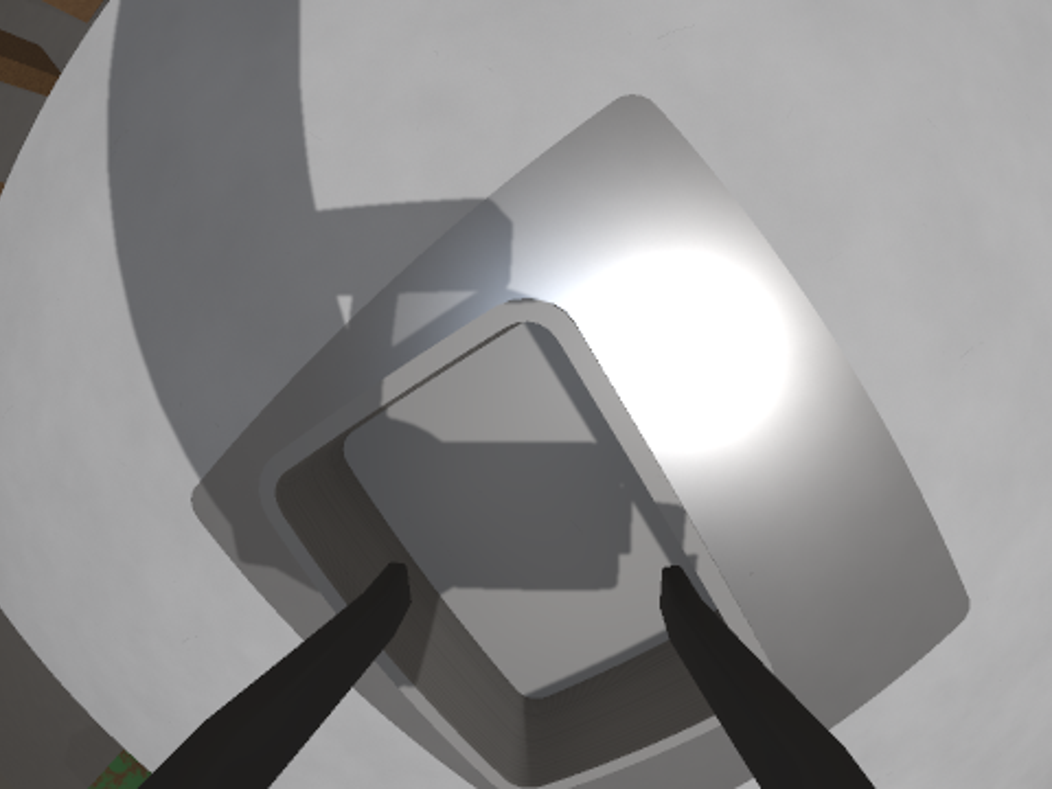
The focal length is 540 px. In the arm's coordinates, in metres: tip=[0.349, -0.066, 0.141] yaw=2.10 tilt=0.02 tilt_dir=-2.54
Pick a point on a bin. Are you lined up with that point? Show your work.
Bin: at (509, 549)
Where the gripper would land: (540, 529)
Gap right in the image ≈ -0.012 m
Gap up in the image ≈ -0.008 m
Image right, in the arm's axes = (cos(yaw), sin(yaw)) = (cos(2.10), sin(2.10)) = (-0.505, 0.863)
Image up, in the arm's axes = (-sin(yaw), cos(yaw)) = (-0.863, -0.505)
Move = gap right × image right + gap up × image up = -0.012 × (-0.505, 0.863) + (-0.008) × (-0.863, -0.505) = (0.013, -0.006) m
Goal = tip + move = (0.349, -0.066) + (0.013, -0.006) = (0.362, -0.072) m
Length of the move = √(0.013² + (-0.006)²) = 0.014 m
Lined up (within 0.02 m)? 0.014 < 0.02, so yes
